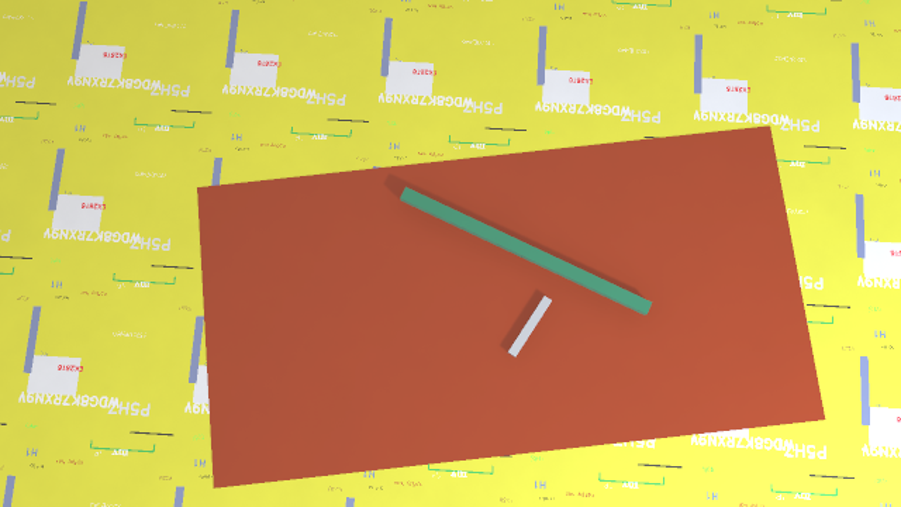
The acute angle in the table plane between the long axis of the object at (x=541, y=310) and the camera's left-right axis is 56°.
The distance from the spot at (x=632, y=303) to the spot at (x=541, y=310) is 9 centimeters.
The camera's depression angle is 80°.
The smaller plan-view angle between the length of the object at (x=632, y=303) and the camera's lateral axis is 26°.
